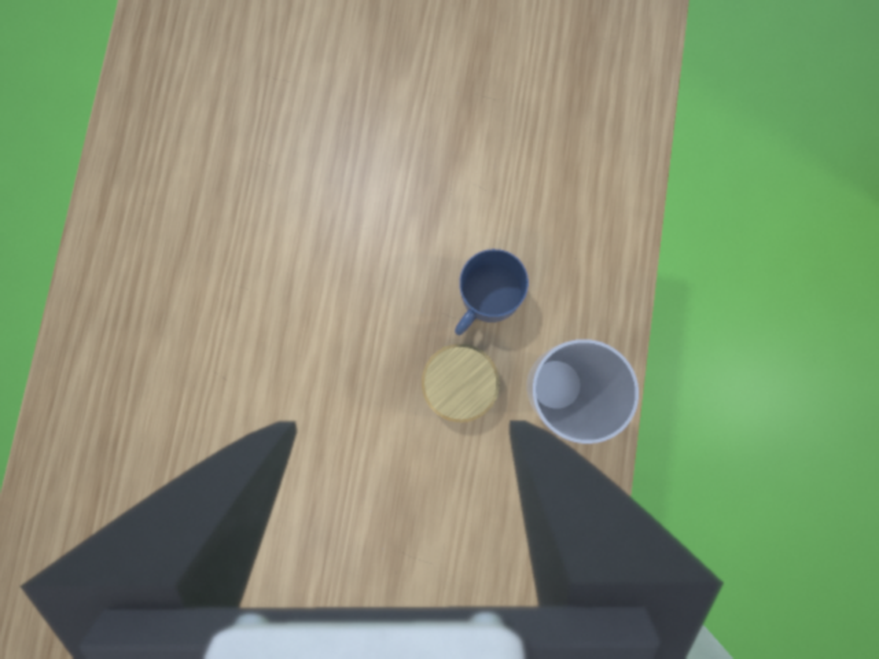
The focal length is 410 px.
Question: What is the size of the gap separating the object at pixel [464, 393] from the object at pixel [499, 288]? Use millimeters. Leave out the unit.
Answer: 9

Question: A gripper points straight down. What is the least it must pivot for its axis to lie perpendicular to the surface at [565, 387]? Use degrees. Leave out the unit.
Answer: 0

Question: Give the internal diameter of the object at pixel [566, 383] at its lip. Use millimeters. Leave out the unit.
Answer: 80

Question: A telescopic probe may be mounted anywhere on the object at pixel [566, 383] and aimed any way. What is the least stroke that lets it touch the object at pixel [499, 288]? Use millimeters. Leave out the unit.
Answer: 53

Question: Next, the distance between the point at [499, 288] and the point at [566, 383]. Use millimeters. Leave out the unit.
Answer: 132

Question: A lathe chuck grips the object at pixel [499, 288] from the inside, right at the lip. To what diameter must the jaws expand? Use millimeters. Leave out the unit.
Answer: 68

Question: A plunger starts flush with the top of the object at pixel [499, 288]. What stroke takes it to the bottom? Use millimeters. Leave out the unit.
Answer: 55

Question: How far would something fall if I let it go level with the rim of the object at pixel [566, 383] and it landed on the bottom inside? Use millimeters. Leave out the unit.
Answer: 124

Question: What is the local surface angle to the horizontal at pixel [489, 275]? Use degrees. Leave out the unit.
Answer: 0

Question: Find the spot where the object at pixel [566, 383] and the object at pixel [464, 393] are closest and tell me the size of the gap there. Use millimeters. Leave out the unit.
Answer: 29

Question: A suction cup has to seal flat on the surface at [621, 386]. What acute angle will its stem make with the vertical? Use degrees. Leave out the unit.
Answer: 88

